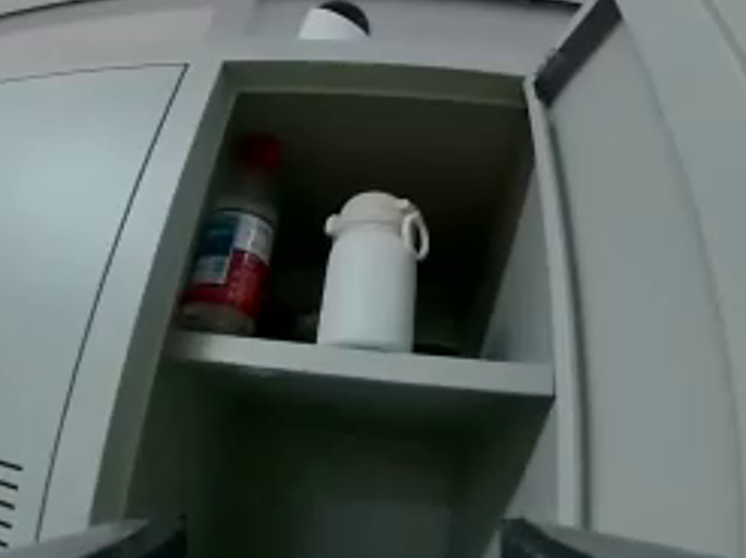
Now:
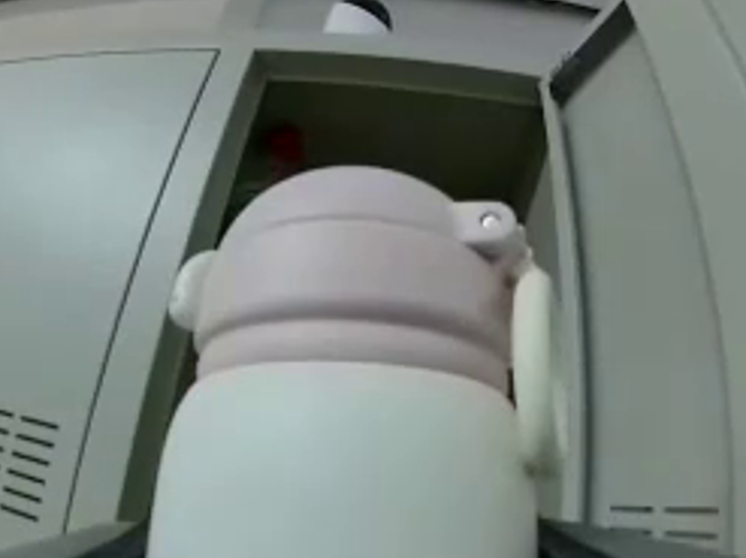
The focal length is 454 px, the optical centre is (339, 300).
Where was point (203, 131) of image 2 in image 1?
[171, 147]
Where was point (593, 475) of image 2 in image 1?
[591, 499]
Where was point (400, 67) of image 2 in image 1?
[376, 73]
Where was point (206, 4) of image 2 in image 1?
[192, 16]
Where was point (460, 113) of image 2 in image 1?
[442, 116]
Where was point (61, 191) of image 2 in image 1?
[29, 215]
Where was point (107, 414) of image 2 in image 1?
[74, 448]
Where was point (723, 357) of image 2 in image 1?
[729, 377]
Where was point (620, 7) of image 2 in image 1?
out of view
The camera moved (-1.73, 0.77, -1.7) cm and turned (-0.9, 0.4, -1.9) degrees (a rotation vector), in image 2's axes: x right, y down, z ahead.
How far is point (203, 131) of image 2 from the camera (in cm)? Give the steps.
Same point in image 1: (171, 147)
Lens distortion: too large to triangulate
Depth ≈ 32.0 cm
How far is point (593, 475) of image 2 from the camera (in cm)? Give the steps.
Same point in image 1: (591, 499)
Lens distortion: too large to triangulate
Depth ≈ 22.5 cm
